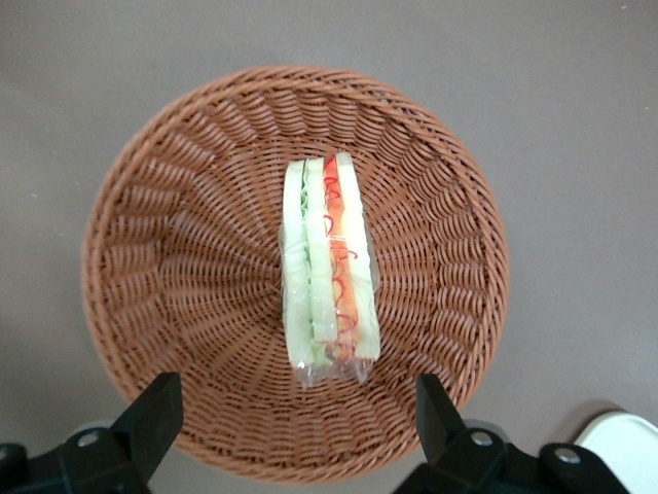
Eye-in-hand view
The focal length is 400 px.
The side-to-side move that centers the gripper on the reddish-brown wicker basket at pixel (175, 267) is 0.11 metres to the left.
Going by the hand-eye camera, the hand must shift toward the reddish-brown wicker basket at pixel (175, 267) up.
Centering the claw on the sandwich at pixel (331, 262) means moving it 0.01 metres to the right and 0.04 metres up.
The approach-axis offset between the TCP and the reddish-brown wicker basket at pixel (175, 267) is 0.15 metres.
